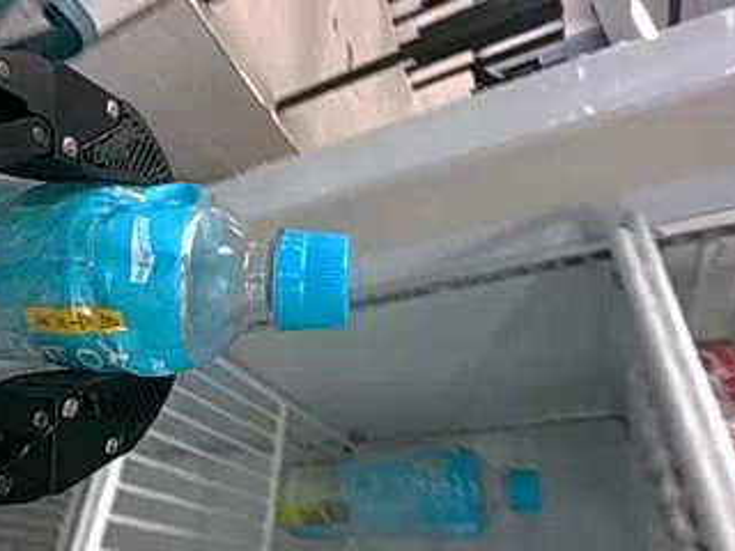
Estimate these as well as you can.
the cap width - 0.02m
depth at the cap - 0.16m
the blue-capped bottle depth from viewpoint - 0.14m
